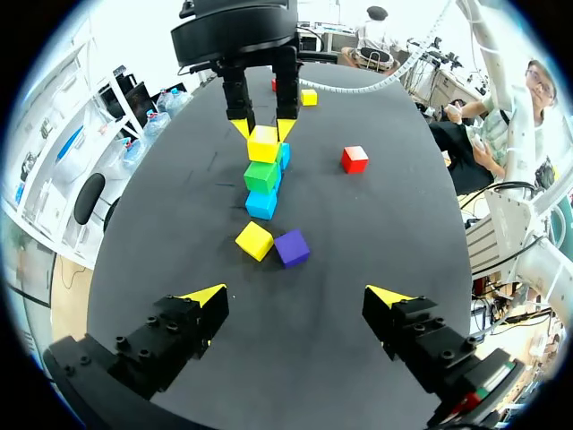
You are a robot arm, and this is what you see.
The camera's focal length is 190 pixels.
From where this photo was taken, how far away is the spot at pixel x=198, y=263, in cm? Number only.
22.0
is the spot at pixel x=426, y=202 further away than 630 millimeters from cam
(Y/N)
N.
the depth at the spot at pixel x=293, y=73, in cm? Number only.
12.7
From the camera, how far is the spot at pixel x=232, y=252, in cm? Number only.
22.7
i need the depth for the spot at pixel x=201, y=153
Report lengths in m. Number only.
0.310
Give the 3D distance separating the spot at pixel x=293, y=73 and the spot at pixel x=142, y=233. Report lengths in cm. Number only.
31.4
